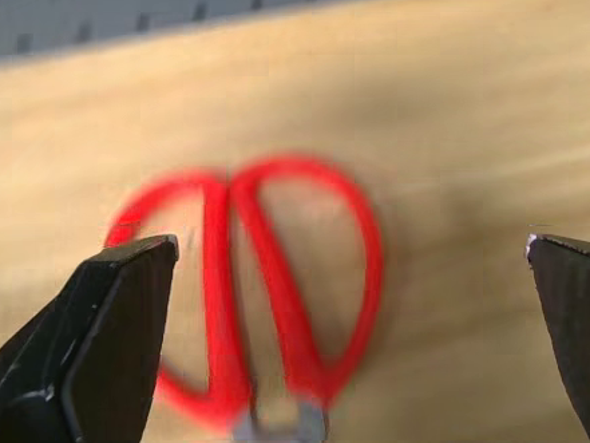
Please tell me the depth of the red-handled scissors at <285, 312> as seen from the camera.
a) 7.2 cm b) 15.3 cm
b
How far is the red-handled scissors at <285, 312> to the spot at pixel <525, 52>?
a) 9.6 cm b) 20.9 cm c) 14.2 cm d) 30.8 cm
c
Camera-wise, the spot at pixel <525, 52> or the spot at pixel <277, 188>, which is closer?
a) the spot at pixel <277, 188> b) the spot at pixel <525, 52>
a
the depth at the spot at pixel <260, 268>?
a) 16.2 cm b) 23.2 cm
a
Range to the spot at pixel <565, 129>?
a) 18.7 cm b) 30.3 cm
a
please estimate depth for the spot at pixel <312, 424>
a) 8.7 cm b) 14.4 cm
b
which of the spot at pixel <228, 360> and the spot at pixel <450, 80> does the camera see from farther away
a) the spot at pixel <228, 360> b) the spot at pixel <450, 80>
b
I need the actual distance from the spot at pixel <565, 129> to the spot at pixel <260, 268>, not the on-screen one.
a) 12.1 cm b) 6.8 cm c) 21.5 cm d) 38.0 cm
a
